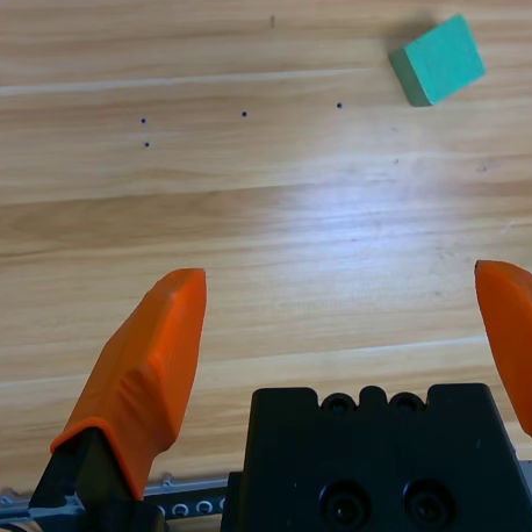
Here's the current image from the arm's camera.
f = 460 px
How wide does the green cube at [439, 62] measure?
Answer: 5.2 cm
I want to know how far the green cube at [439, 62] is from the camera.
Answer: 28.1 cm
